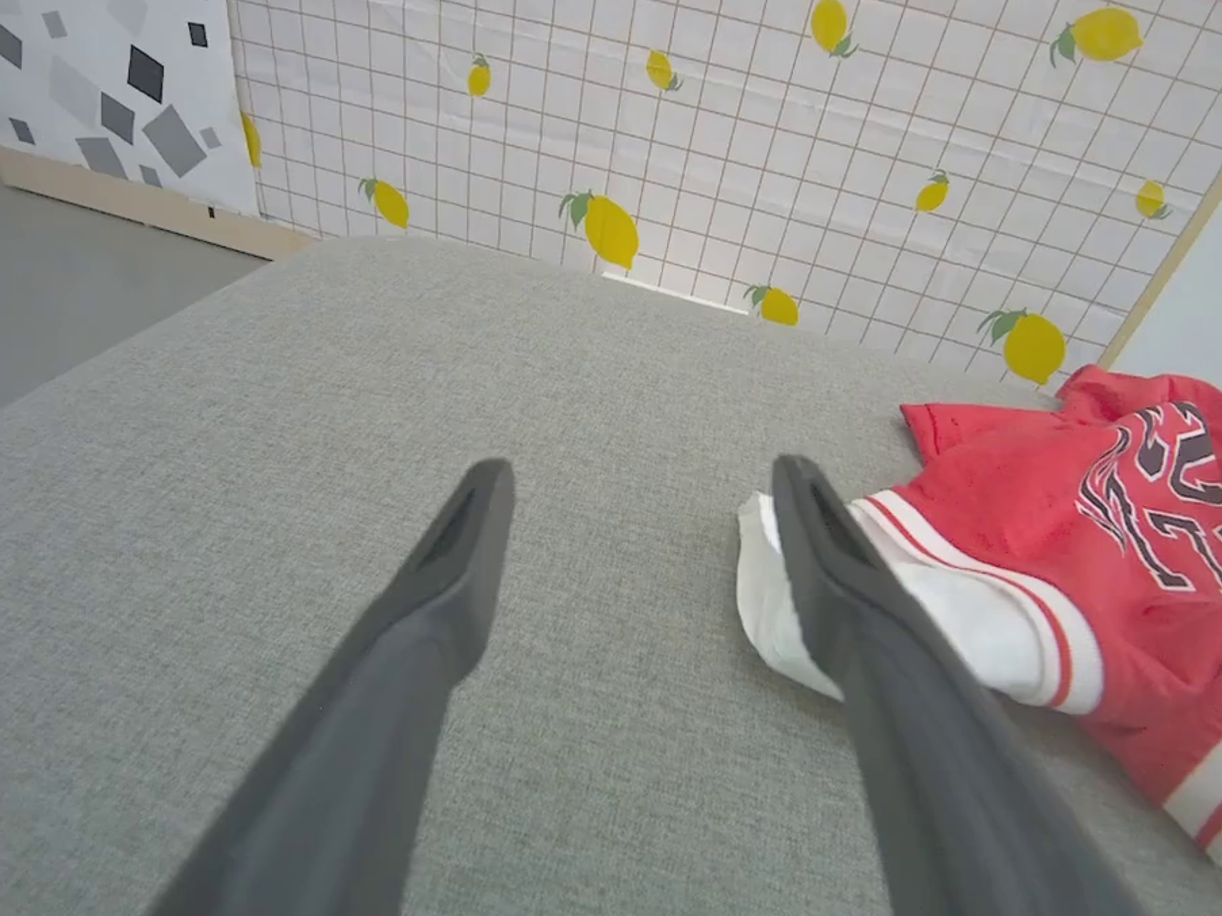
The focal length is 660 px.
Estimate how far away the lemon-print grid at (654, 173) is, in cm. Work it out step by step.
Physical span: about 124.9 cm
Endpoints: (260, 173), (1213, 173)
Span in pixels = 1213 - 260 = 953 px
Depth = focal length * physical span / span in pixels = 660 * 124.9 / 953 = 86.5 cm
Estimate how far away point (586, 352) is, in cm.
33.9
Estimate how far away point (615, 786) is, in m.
0.169
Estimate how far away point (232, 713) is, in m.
0.169
